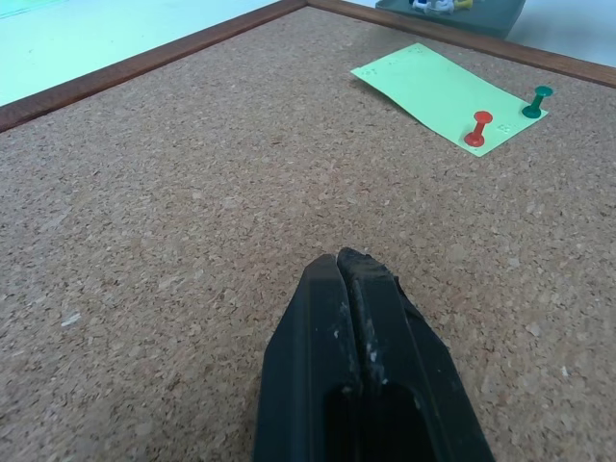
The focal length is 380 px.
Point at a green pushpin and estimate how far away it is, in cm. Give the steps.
Position in the image: (532, 111)
Edges: (528, 118), (545, 86)
Span in the image = sqrt((545 - 528)^2 + (118 - 86)^2) = 36 px
True span: about 1.5 cm
Depth = focal length * true span / span in the image = 380 * 1.5 / 36 = 15.8 cm
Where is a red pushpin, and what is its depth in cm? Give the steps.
Position in the image: (478, 129)
Edges: (471, 146), (486, 112)
Span in the image = sqrt((486 - 471)^2 + (146 - 112)^2) = 37 px
True span: about 1.4 cm
Depth = focal length * true span / span in the image = 380 * 1.4 / 37 = 14.4 cm
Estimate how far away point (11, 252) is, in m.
0.12
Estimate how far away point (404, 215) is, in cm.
12.5
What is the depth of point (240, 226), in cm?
12.2
